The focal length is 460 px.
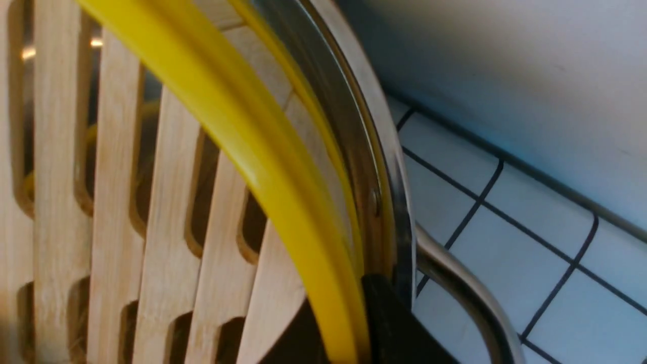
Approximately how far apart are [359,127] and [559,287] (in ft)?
0.390

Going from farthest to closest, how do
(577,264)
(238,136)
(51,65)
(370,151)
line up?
(577,264) > (370,151) > (51,65) > (238,136)

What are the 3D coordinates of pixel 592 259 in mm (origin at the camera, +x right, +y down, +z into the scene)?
(104, 28, 186)

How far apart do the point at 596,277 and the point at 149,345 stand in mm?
167

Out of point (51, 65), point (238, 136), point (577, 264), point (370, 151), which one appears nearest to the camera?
point (238, 136)

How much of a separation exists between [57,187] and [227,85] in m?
0.072

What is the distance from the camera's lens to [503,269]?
0.188 meters

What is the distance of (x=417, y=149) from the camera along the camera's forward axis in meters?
0.196

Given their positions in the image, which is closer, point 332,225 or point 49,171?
point 332,225

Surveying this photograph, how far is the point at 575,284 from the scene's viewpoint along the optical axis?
7.29 inches

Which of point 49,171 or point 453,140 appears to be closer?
point 49,171

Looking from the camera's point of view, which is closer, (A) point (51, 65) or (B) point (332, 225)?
(B) point (332, 225)

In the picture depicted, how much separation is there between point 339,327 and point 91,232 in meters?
0.075

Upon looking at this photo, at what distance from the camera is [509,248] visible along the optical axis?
0.618ft

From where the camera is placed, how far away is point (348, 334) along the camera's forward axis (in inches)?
3.15

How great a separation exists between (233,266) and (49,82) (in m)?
0.058

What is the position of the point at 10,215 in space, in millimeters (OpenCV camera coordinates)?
(-80, 6, 115)

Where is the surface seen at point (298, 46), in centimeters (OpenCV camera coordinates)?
(-0.9, -3.7, 11.8)

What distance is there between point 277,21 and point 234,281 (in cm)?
6.7

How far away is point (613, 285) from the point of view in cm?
18.4

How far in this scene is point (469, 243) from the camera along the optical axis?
18.9 cm

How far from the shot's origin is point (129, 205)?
0.113 m

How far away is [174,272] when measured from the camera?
0.118 meters
